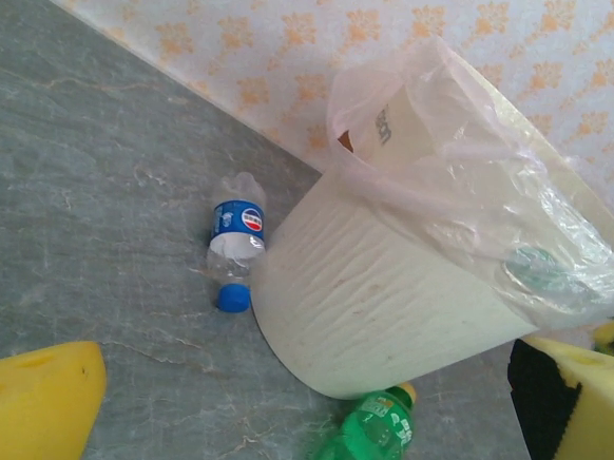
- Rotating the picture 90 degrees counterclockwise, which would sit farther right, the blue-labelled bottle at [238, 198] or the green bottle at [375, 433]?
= the green bottle
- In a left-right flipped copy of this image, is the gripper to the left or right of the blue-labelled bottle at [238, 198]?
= left
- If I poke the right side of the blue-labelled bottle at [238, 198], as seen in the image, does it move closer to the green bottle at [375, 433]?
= no
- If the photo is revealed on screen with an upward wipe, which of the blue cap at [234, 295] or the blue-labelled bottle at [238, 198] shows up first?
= the blue cap
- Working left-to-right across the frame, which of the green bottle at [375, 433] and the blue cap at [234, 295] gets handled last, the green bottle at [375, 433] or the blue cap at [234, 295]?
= the green bottle
